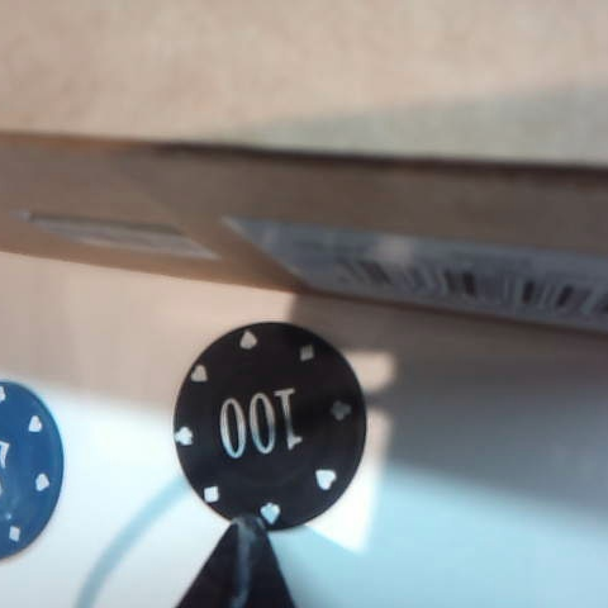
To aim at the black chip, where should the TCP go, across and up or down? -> Translate 0.1 inches right and 0.3 inches up.
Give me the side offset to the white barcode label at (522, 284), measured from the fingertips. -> About 1.4 inches right.
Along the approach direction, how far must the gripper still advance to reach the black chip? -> 0.8 inches along the approach axis.
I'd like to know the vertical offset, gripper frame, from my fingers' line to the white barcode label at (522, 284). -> That's 1.9 inches up, gripper frame.
